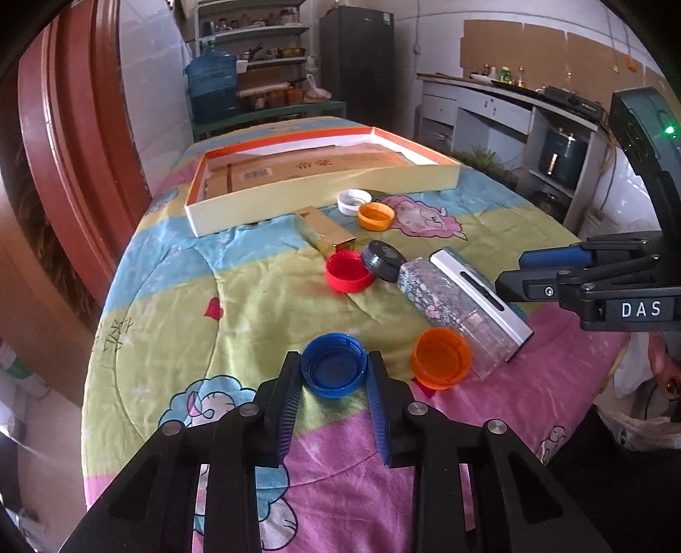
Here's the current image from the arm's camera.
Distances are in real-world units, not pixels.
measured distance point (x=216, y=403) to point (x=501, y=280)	7.0in
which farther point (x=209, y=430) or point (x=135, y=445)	point (x=135, y=445)
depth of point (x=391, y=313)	5.9in
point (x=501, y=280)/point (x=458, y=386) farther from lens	point (x=501, y=280)
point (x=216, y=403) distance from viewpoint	4.4in
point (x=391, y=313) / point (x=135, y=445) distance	6.4in
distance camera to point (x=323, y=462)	3.7in
